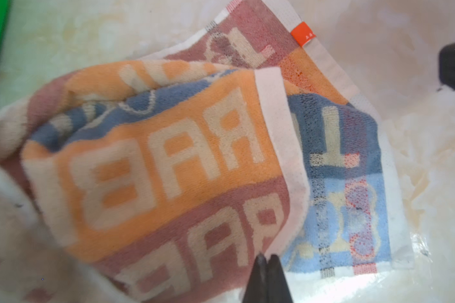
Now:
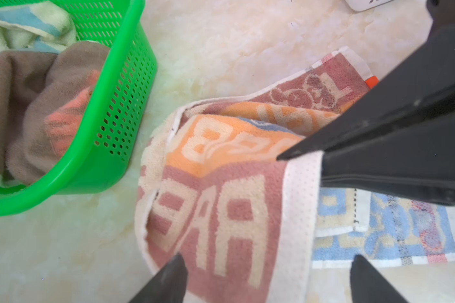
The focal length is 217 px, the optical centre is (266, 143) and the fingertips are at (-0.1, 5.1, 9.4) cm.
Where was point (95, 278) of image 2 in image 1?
out of view
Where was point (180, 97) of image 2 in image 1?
[47, 47]
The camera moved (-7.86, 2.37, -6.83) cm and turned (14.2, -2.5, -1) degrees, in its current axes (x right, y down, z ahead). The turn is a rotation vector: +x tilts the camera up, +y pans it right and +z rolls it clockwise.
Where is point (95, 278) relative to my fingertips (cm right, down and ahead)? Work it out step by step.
Match in image 1: out of view, so can't triangulate
Depth by eye ≈ 22.4 cm
Right of the camera ≈ -17.7 cm
Down from the camera ≈ 13.1 cm
From the fingertips = (right, down, depth) - fingertips = (-17.7, 13.1, 22.4) - (-0.1, 5.1, 9.4) = (-17.6, 8.0, 13.0) cm
Between the fingers? no
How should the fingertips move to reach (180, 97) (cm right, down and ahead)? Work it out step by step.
Match in image 1: (47, 47)
Lens distortion: small
Without the rotation = (47, 47) rotated by (-14.2, 2.5, 1) degrees = (81, 105)
Shift in x = 81 - 180 = -99 px
Pixels from centre = 81 - 266 = -185 px
Depth = (focal length · move right - pixels from centre · move ahead) / shift = (217 · (-7.86) - (-185) · (-6.83)) / (-99) = (-1705.62 - 1263.55) / (-99) = -2969.17 / (-99) = 30.0 cm
Right of the camera ≈ -11.9 cm
Down from the camera ≈ -5.9 cm
From the fingertips = (right, down, depth) - fingertips = (-11.9, -5.9, 30.0) - (-0.1, 5.1, 9.4) = (-11.8, -11.0, 20.6) cm
Between the fingers? no
